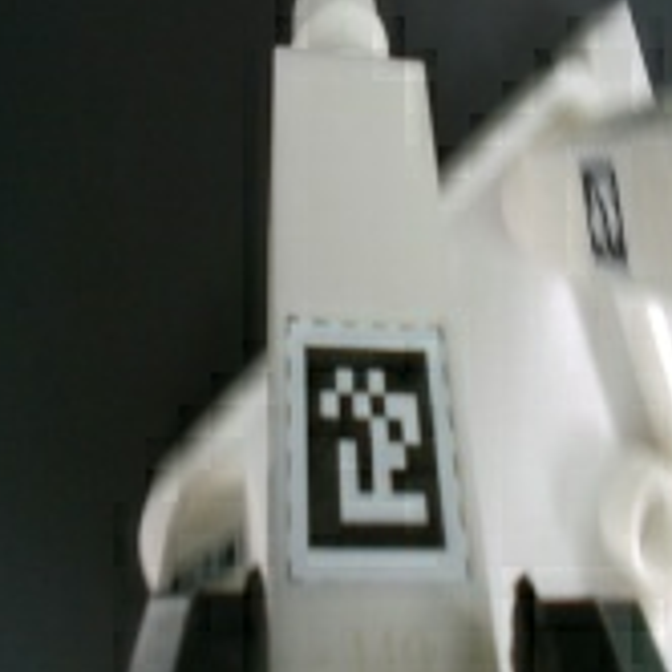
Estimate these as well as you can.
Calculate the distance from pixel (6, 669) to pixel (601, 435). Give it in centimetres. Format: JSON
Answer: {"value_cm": 27.1}
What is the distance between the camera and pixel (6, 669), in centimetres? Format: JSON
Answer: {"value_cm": 27.2}
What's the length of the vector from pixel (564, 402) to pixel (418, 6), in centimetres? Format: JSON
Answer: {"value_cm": 12.4}
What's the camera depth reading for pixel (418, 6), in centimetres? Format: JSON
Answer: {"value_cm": 27.9}
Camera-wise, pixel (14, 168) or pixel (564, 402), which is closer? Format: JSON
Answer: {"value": "pixel (14, 168)"}
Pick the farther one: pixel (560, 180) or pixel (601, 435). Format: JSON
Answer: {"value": "pixel (601, 435)"}
